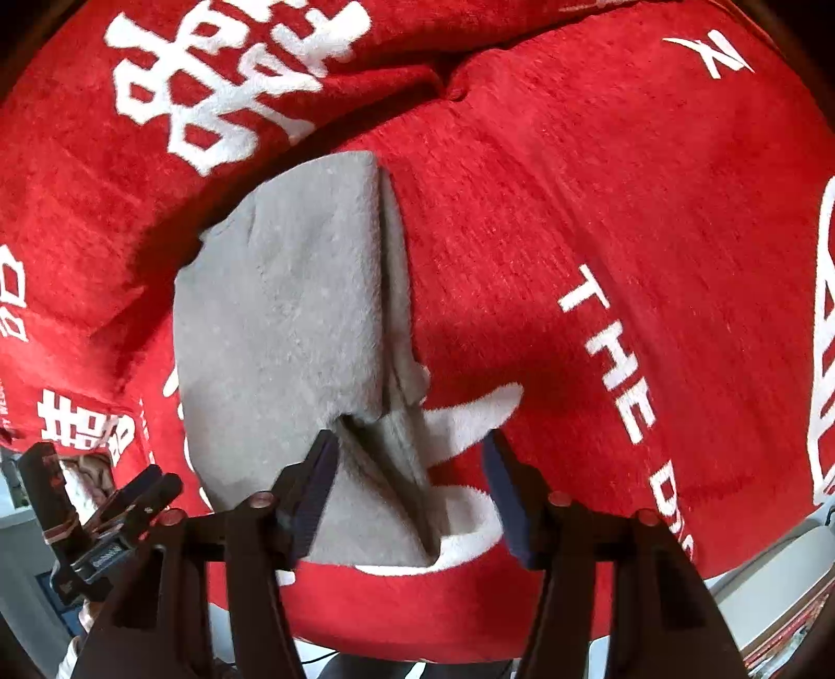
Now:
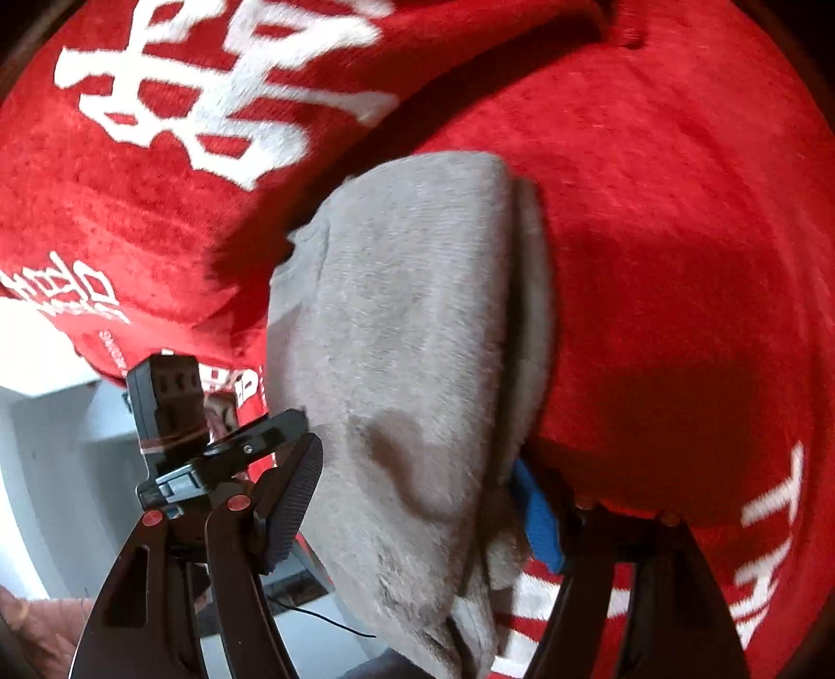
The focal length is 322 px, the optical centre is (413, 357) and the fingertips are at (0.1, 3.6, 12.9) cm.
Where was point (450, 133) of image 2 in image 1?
[339, 150]
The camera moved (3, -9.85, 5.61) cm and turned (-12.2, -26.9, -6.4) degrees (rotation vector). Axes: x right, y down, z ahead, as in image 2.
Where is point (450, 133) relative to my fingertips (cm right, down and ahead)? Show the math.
Same point in image 1: (339, 150)
Lens distortion: too large to triangulate
Estimated depth ≈ 11.2 cm
Right of the camera ≈ 1.6 cm
Down from the camera ≈ -9.5 cm
From the fingertips = (right, down, depth) - fingertips = (1.6, -9.5, 11.2) - (0.1, 3.6, 12.9) = (1.5, -13.1, -1.7) cm
Between the fingers? no
